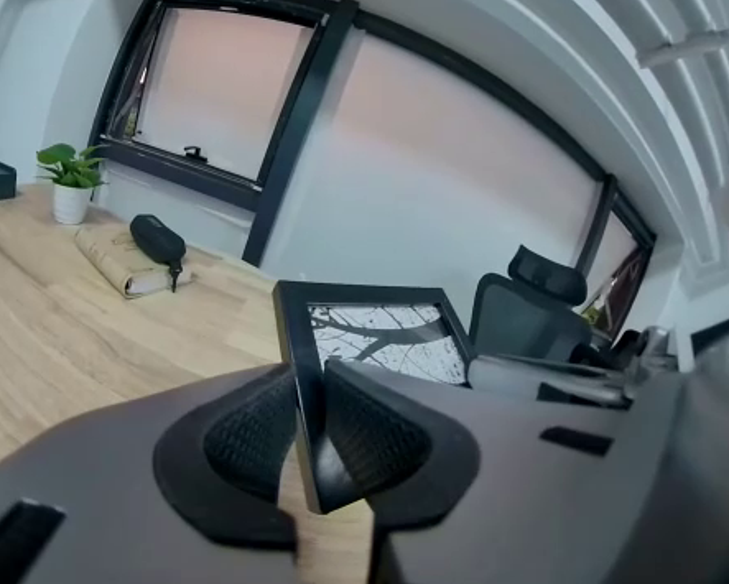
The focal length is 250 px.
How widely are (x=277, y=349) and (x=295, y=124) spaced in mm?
769

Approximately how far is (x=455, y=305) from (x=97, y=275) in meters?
1.302

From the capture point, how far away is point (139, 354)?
0.763ft

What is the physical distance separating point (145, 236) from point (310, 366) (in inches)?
16.96

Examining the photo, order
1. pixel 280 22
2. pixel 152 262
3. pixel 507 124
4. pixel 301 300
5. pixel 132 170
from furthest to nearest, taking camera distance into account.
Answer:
pixel 507 124 → pixel 132 170 → pixel 280 22 → pixel 152 262 → pixel 301 300

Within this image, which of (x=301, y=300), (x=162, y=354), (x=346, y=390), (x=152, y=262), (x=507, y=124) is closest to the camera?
(x=346, y=390)

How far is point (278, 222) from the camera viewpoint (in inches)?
36.86

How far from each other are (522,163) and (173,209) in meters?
1.623

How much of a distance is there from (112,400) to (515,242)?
4.828ft

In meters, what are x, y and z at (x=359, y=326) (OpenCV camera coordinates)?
(-0.003, 0.020, 0.147)

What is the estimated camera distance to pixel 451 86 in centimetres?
84.4

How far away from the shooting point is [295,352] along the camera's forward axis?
0.404 ft

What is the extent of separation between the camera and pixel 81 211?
12.89 inches

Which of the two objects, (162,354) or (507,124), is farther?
(507,124)

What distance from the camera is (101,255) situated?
0.895 ft

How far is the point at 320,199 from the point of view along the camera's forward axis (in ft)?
3.058

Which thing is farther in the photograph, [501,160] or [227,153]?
[501,160]

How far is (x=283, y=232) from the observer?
0.955 metres

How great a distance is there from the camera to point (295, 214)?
3.072 feet

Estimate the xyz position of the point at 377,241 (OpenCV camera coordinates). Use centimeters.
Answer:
(5.9, -21.3, 103.9)

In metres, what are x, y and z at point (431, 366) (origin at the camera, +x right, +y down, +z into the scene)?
(0.043, 0.047, 0.160)

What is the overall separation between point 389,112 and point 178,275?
3.145ft
